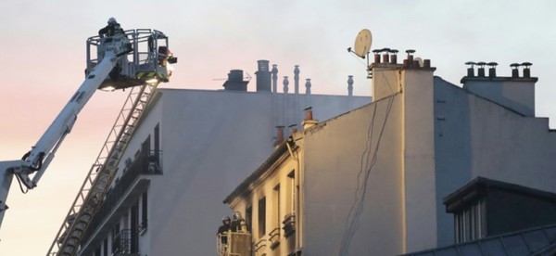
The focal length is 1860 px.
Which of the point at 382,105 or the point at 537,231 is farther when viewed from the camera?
the point at 382,105

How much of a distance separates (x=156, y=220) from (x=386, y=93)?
21.3 metres

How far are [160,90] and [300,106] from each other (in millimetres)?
5700

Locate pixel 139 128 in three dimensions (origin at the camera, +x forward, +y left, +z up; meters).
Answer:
(78.38, 5.83, -0.02)

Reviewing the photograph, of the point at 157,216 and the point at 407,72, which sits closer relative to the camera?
the point at 407,72

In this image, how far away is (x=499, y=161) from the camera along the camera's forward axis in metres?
53.4

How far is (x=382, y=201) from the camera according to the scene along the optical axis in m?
53.0

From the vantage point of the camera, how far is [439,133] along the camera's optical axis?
53312 millimetres

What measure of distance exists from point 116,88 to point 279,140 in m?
11.1

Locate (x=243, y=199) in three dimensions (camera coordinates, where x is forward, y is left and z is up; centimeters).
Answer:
(6253, 117, -241)

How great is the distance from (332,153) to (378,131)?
1469 mm

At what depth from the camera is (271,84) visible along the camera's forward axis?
76688mm

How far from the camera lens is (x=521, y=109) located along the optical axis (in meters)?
54.8

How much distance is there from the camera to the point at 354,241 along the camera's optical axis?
5266cm

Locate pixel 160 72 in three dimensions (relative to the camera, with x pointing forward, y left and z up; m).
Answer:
(54.03, 3.40, 1.60)

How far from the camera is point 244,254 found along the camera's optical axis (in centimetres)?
6006

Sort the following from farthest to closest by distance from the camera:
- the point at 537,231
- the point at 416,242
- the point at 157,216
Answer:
the point at 157,216, the point at 416,242, the point at 537,231

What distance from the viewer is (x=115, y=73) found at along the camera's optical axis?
52.1m

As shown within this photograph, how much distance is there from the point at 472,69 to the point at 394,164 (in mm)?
4154

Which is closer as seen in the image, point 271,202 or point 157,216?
point 271,202

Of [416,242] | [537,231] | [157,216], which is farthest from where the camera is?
[157,216]

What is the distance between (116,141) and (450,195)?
28.0 m

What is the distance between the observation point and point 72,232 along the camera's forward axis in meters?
72.3
